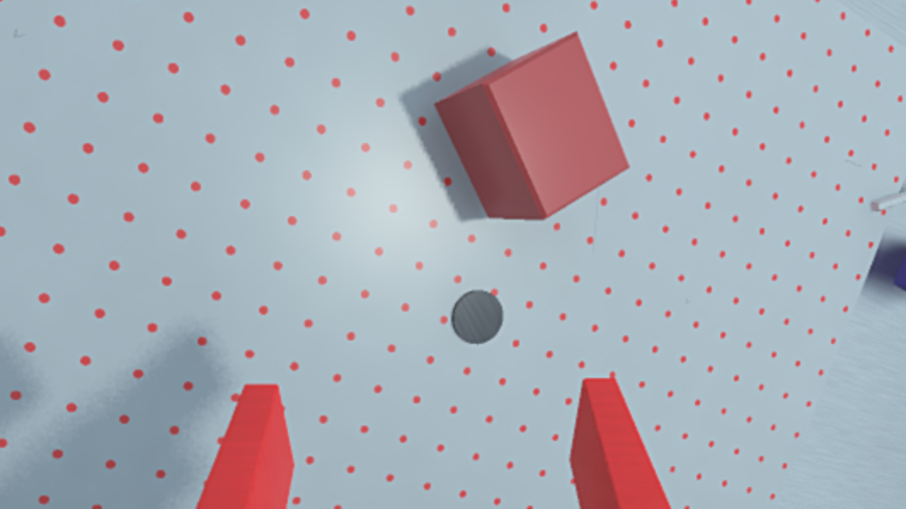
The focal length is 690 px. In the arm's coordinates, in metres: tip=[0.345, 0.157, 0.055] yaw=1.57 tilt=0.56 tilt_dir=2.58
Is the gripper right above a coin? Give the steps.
Coin: at (477, 317)
Going straight down, the gripper lands at: (305, 310)
Gap right in the picture: about 0.068 m
Gap up in the picture: about -0.007 m
Picture right, in the arm's axes = (cos(yaw), sin(yaw)) = (cos(1.57), sin(1.57)) = (0.001, 1.000)
Picture up, in the arm's axes = (-sin(yaw), cos(yaw)) = (-1.000, 0.001)
Move = gap right * picture right + gap up * picture up = 0.068 * (0.001, 1.000) + (-0.007) * (-1.000, 0.001) = (0.007, 0.068) m
Target = tip + move = (0.345, 0.157) + (0.007, 0.068) = (0.352, 0.225) m
Length of the move = sqrt(0.007^2 + 0.068^2) = 0.068 m
Lined up (within 0.02 m)? 0.068 >= 0.02, so no
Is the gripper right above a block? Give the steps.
Block: at (535, 133)
Going straight down, the gripper lands at: (305, 310)
Gap right in the picture: about 0.069 m
Gap up in the picture: about 0.060 m
Picture right, in the arm's axes = (cos(yaw), sin(yaw)) = (cos(1.57), sin(1.57)) = (0.001, 1.000)
Picture up, in the arm's axes = (-sin(yaw), cos(yaw)) = (-1.000, 0.001)
Move = gap right * picture right + gap up * picture up = 0.069 * (0.001, 1.000) + 0.060 * (-1.000, 0.001) = (-0.060, 0.069) m
Target = tip + move = (0.345, 0.157) + (-0.060, 0.069) = (0.285, 0.226) m
Length of the move = sqrt((-0.060)^2 + 0.069^2) = 0.091 m
Lined up (within 0.02 m)? 0.091 >= 0.02, so no
